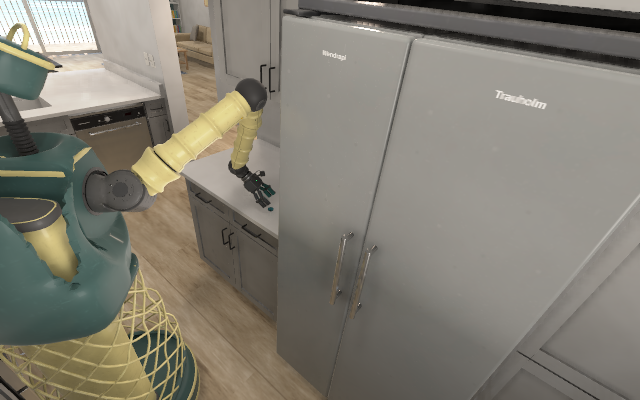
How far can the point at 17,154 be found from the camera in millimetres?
859

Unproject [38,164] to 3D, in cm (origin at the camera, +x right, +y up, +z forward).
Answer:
(-71.5, 9.0, 76.3)

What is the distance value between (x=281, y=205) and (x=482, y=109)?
0.785 m

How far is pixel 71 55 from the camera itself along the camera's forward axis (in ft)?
24.729

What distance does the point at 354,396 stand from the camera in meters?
1.455

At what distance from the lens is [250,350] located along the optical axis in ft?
6.207

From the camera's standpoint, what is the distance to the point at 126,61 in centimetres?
319.9

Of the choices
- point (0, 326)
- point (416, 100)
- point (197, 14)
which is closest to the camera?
point (416, 100)

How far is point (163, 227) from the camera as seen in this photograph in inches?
107.72

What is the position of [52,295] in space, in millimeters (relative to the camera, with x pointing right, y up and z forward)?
(-684, -244, 768)

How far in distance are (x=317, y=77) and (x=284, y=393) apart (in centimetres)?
169.6

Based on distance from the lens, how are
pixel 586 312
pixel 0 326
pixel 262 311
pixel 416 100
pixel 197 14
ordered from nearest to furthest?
pixel 416 100 < pixel 0 326 < pixel 586 312 < pixel 262 311 < pixel 197 14

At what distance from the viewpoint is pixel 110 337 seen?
1020 millimetres

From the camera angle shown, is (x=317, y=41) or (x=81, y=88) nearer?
(x=317, y=41)

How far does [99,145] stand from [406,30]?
2.996m

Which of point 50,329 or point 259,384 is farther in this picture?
point 259,384

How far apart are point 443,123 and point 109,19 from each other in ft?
12.411

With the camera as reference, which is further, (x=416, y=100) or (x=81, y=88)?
(x=81, y=88)

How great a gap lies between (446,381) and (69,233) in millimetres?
1220

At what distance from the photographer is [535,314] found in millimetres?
729

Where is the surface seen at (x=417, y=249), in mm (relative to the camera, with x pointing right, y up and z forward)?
(282, -143, 870)

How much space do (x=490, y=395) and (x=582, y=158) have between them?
1.136m

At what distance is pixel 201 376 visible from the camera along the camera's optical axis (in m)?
1.743
